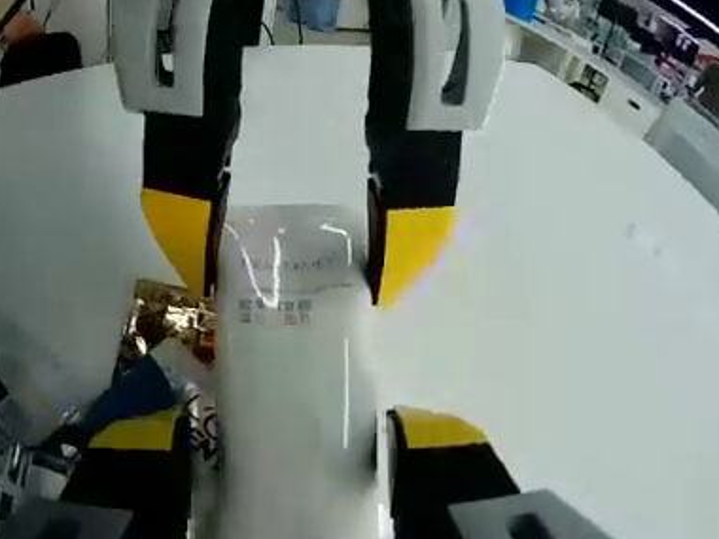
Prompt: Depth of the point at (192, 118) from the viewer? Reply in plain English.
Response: The point at (192, 118) sits about 8.6 cm away.

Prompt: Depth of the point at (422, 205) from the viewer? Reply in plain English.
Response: The point at (422, 205) sits about 10.7 cm away.

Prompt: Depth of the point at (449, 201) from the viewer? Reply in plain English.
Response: The point at (449, 201) sits about 10.8 cm away.

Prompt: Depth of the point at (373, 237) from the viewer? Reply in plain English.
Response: The point at (373, 237) sits about 12.0 cm away.

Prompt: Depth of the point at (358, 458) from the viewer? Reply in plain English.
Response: The point at (358, 458) sits about 10.5 cm away.

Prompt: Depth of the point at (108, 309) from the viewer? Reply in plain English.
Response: The point at (108, 309) sits about 15.4 cm away.

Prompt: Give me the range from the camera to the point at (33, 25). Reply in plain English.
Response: Roughly 73.5 cm from the viewpoint.

